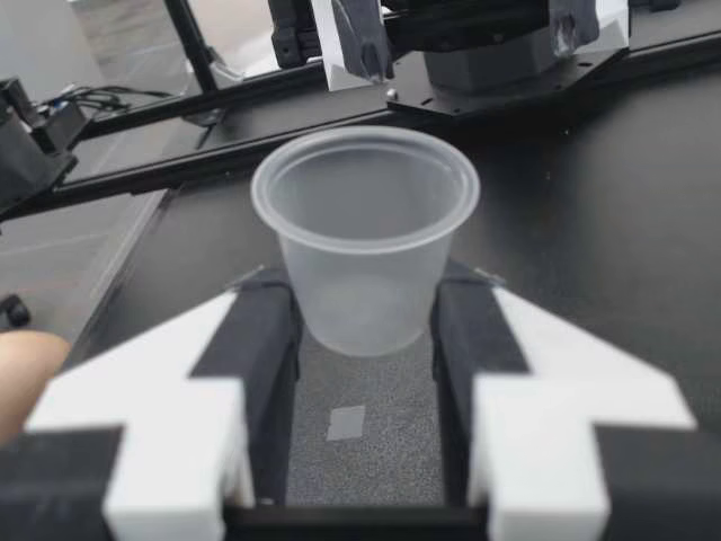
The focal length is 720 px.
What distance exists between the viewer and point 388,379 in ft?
1.245

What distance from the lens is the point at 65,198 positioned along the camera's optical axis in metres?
0.708

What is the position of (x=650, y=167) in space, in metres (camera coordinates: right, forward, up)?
(0.186, 0.454, 0.072)

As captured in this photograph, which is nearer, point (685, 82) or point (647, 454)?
point (647, 454)

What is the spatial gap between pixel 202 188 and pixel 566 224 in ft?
1.121

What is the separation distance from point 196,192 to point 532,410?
0.606 metres

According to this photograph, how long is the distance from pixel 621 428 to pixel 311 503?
0.285m

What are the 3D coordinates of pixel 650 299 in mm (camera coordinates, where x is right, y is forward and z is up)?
(149, 364, -9)

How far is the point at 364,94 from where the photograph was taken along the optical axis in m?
0.709

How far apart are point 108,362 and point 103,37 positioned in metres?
4.947

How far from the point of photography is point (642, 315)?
0.357 meters

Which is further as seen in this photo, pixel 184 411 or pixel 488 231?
pixel 488 231

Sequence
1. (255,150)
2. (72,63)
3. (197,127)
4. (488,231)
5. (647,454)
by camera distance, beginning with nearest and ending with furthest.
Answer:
(647,454), (488,231), (255,150), (197,127), (72,63)

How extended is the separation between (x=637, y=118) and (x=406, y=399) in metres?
0.285

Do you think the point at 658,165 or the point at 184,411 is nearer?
the point at 184,411

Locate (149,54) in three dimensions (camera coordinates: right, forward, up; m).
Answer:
(-1.135, 3.916, 1.236)

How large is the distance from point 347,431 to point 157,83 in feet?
11.051

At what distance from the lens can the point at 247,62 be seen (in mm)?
828

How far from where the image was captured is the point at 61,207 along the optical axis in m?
0.719

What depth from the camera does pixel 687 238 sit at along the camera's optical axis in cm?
39.1

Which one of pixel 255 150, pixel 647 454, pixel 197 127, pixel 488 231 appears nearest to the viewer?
pixel 647 454

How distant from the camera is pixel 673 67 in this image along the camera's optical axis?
21.34 inches

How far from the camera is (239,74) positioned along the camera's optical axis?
813mm
